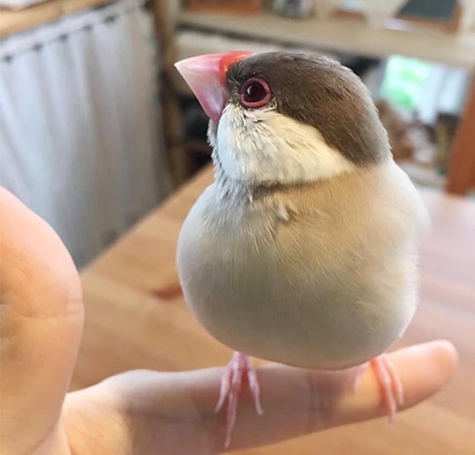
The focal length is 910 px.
Q: need width of the bird at (297, 222)
Tell me briefly.
A: The breadth of the bird at (297, 222) is about 5.3 cm.
Q: distance camera the bird at (297, 222)
Tell me briefly.
A: The bird at (297, 222) is at a depth of 19.3 cm.
